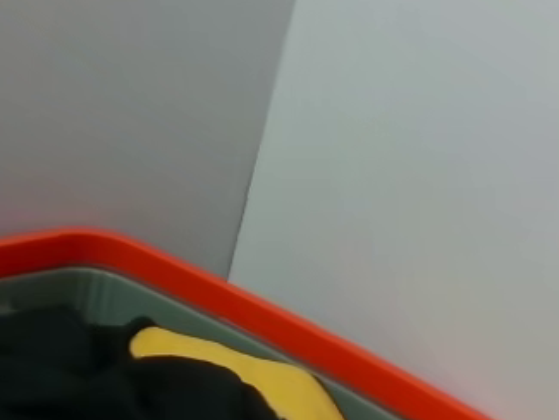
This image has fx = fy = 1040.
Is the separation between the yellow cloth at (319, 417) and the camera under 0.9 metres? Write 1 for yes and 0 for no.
1

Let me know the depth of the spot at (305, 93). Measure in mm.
716

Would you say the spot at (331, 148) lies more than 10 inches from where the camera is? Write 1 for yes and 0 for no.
1

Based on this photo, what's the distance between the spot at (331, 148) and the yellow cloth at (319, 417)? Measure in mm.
204

